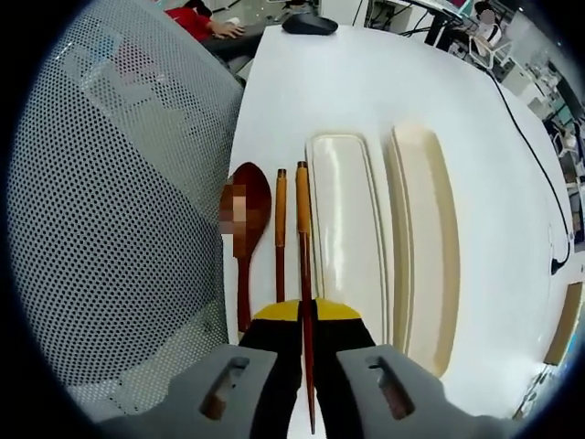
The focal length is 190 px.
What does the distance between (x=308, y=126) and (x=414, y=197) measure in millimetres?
121

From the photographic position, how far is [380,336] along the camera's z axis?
0.129 m

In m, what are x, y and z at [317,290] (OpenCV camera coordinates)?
(0.012, 0.058, 0.141)

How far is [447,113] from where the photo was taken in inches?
7.21

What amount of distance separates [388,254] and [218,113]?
211 mm

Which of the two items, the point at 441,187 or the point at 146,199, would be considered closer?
the point at 146,199

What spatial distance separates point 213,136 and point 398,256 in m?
0.200

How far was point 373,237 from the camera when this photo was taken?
0.149m

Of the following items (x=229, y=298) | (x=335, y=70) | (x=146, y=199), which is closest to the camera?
(x=146, y=199)

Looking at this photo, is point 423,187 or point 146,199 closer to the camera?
point 146,199

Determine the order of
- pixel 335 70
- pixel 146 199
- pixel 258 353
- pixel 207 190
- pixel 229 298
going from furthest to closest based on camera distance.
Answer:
pixel 335 70, pixel 207 190, pixel 229 298, pixel 146 199, pixel 258 353

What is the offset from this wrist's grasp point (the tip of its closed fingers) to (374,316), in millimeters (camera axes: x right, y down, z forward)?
(47, 28, 6)

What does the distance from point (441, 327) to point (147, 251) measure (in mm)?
250

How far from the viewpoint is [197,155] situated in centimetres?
14.9

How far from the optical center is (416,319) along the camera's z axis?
128 millimetres

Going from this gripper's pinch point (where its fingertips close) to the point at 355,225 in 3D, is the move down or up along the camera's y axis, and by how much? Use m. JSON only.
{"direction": "up", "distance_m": 0.047}

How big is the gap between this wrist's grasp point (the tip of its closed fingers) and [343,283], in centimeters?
2.5

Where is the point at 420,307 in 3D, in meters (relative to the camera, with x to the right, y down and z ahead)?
(0.103, 0.081, 0.131)

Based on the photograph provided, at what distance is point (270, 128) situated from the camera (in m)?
0.177

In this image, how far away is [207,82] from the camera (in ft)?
0.479

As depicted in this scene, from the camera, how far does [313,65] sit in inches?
7.99

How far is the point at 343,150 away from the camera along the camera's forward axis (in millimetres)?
168

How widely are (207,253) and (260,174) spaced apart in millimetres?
86

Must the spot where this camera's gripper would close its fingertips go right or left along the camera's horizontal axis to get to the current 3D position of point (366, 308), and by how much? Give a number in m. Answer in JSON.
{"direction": "right", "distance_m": 0.040}

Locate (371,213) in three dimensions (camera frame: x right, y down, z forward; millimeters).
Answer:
(57, -1, 154)

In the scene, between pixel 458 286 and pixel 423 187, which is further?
pixel 423 187

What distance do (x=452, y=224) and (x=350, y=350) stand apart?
137 millimetres
